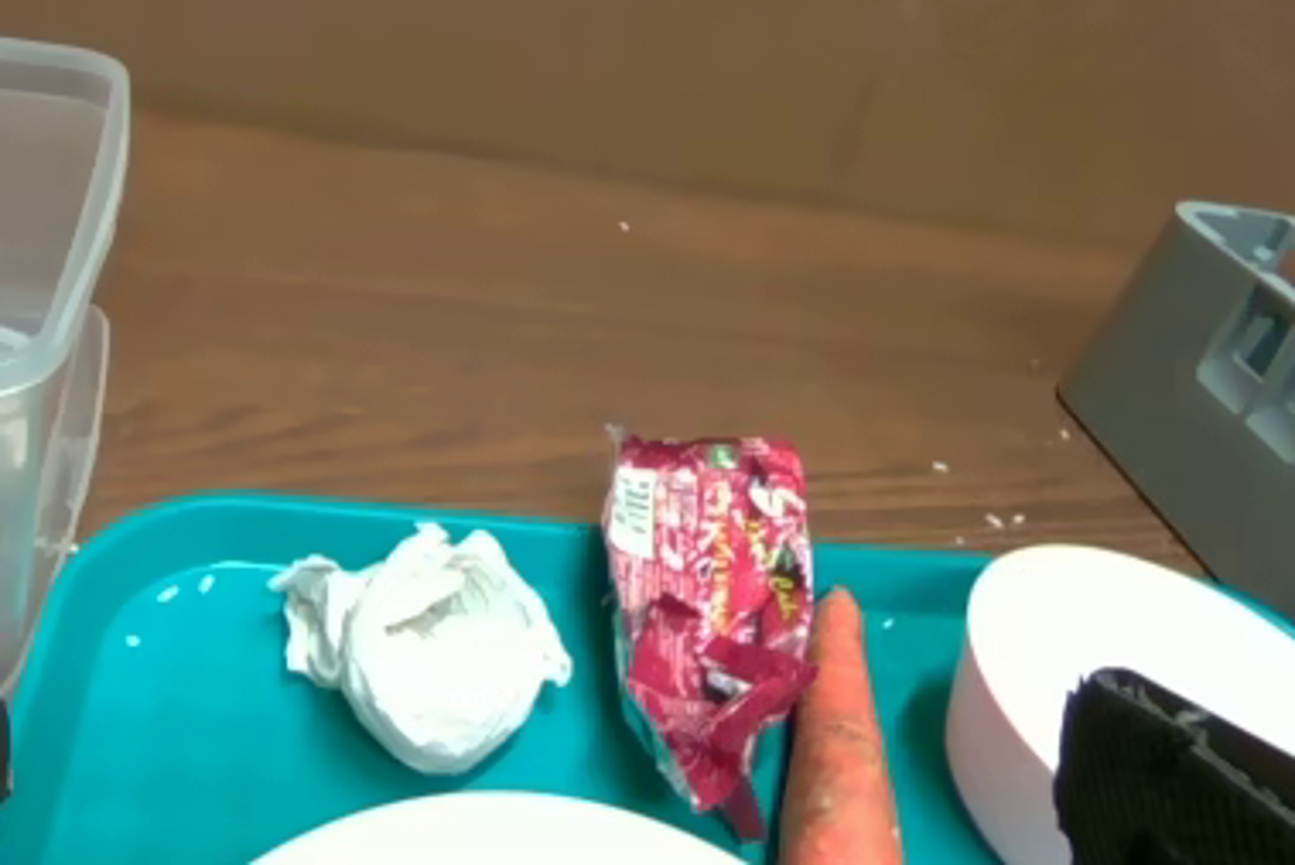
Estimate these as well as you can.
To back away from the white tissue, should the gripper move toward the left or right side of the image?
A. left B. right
B
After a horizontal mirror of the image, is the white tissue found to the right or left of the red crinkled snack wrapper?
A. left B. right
B
